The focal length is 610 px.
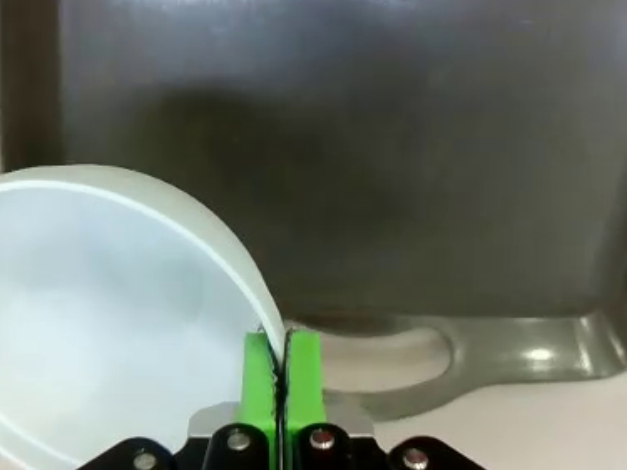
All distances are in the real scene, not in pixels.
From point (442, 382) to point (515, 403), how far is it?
0.228 ft

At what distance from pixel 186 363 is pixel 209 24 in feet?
0.392

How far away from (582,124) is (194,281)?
6.50 inches

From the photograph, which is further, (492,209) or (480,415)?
(480,415)

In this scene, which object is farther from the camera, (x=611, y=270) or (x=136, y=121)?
(x=611, y=270)

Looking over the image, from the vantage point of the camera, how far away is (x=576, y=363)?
26.1 cm

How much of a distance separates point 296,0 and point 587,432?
0.898 feet

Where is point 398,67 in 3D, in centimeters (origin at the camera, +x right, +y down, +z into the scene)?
(3.2, -6.1, 21.7)

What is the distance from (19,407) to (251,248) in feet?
0.373

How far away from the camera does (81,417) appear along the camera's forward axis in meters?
0.182

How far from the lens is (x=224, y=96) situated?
0.221 m

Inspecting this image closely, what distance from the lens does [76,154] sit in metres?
0.230

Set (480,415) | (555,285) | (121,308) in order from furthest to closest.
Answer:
(480,415)
(555,285)
(121,308)

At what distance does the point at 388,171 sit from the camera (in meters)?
0.235

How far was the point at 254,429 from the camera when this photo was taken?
10.9cm

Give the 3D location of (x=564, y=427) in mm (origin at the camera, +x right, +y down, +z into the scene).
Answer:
(139, 107, 306)

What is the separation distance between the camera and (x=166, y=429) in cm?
18.4

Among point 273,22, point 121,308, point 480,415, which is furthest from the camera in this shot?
point 480,415

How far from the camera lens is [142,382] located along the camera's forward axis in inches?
7.19

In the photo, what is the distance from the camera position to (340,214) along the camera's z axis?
0.244 m

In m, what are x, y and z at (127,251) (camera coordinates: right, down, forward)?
(-0.052, 0.005, 0.166)

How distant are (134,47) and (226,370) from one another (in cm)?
12.3

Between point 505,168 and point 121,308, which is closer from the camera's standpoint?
point 121,308
